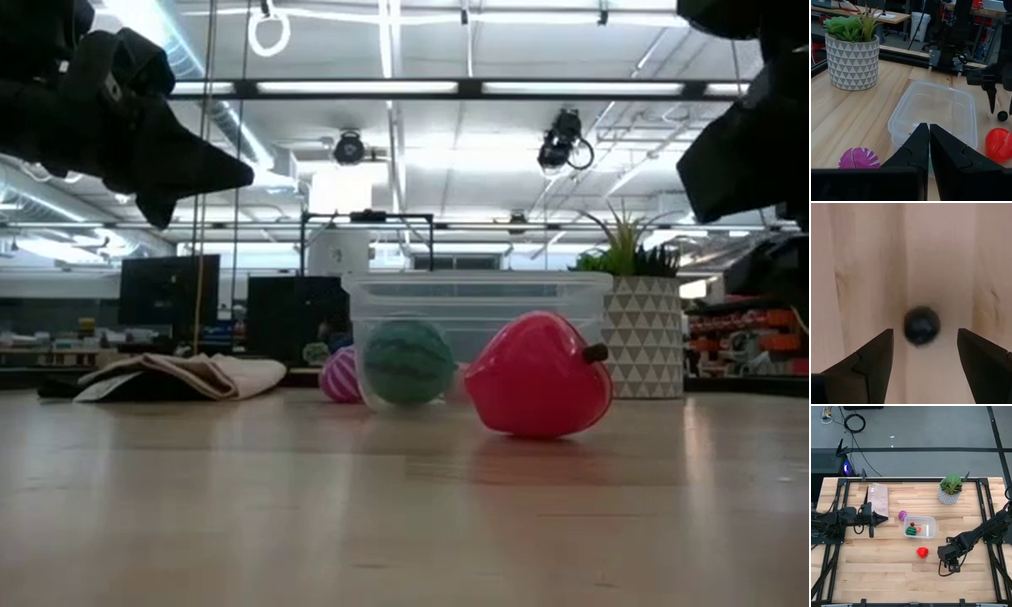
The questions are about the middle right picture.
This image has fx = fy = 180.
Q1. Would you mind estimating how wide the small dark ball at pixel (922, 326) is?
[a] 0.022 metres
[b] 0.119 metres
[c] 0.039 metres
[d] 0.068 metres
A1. [a]

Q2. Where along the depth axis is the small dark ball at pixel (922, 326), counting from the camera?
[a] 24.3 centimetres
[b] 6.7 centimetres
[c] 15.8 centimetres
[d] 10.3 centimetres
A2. [d]

